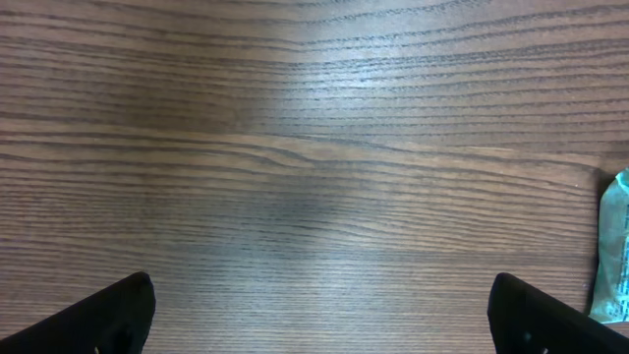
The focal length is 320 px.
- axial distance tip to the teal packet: 109mm
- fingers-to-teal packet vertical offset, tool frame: down 125mm
